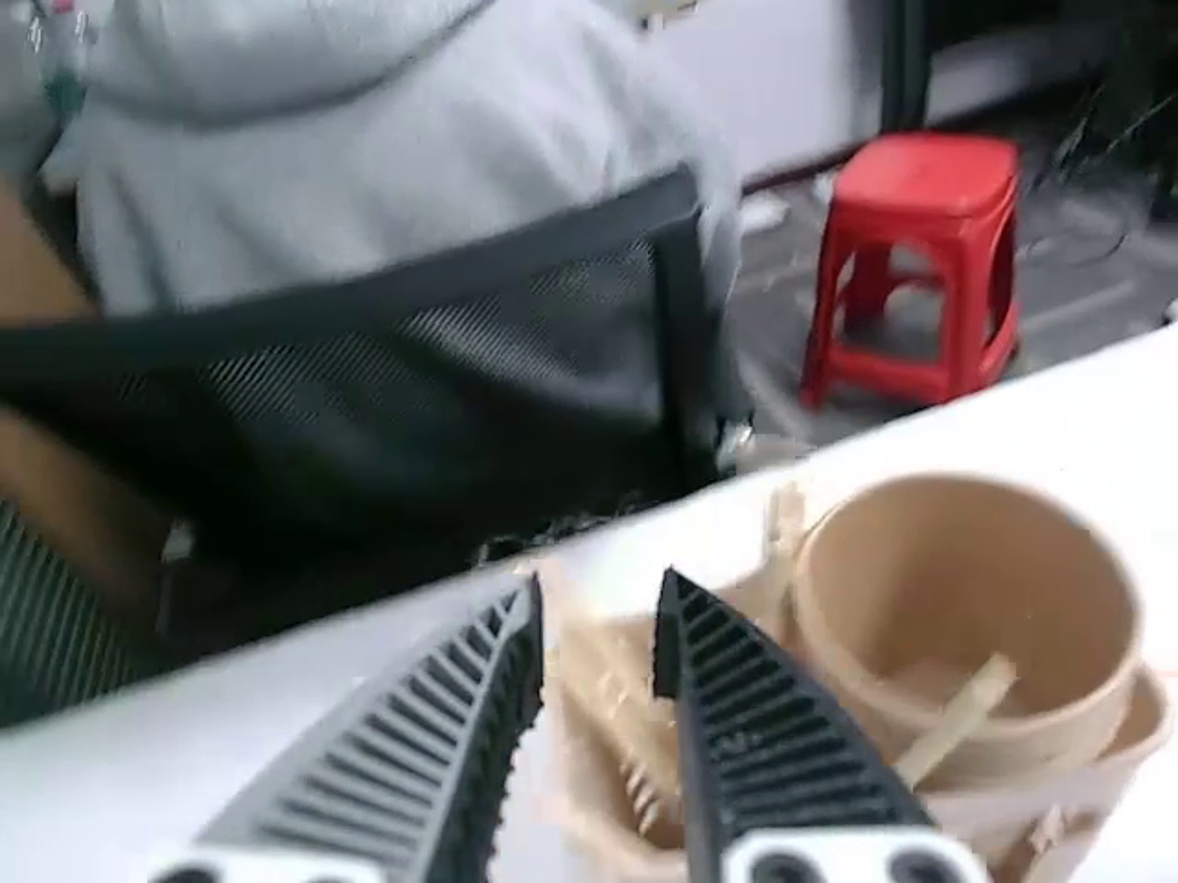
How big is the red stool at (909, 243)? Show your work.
Actual size ≈ 49.6 cm
Opposite edges: (909, 135), (909, 398)
Size in pixels = 398 - 135 = 263 px
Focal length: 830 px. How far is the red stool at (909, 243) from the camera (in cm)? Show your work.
Distance from the camera = focal length · actual size / size in pixels = 830 · 49.6 / 263 = 156.5 cm
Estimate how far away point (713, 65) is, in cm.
220.4
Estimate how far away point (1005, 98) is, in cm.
228.3
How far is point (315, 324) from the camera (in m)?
0.442
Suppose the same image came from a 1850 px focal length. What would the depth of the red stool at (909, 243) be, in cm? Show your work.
Distance from the camera = focal length · actual size / size in pixels = 1850 · 49.6 / 263 = 348.9 cm
